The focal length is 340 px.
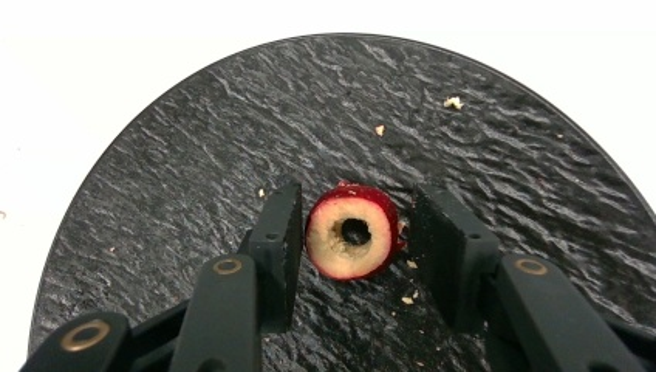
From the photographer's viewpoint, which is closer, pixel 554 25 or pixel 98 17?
pixel 554 25

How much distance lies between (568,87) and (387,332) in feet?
0.354

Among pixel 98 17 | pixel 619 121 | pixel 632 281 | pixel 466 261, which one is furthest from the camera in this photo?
pixel 98 17

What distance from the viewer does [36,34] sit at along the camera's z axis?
0.180 metres

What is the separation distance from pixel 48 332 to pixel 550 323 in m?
0.159

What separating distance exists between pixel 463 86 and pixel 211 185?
0.096 m

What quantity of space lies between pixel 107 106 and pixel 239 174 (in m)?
0.088

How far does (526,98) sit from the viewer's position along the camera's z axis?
4.00 inches

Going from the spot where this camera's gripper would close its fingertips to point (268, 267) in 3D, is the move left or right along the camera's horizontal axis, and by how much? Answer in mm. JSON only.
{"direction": "left", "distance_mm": 21}

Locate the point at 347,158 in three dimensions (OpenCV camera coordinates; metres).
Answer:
(0.007, -0.009, 0.120)

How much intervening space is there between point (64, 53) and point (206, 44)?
0.271ft

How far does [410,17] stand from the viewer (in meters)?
0.137

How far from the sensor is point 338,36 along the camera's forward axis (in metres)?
0.117

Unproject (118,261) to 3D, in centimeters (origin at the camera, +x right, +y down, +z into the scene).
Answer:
(-8.0, 2.9, 12.8)

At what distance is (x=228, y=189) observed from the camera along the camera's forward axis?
0.127 metres

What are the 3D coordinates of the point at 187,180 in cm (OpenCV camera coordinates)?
(-5.4, -0.2, 12.9)

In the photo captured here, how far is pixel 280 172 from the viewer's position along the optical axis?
12.5cm

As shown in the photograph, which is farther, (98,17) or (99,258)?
(98,17)

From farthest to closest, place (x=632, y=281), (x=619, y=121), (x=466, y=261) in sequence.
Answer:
(x=619, y=121) > (x=632, y=281) > (x=466, y=261)

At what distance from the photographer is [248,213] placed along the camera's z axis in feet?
0.414

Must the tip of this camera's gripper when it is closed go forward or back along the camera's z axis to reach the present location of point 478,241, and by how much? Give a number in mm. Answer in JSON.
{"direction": "back", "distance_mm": 44}

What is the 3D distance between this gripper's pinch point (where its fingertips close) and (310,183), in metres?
0.020

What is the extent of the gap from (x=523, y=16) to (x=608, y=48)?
0.031 m

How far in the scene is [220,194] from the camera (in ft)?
0.419

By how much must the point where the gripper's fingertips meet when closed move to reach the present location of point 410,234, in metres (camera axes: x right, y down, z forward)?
(0.019, 0.010, 0.001)

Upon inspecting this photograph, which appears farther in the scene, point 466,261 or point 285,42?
point 285,42

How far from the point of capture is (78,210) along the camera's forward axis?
12.8cm
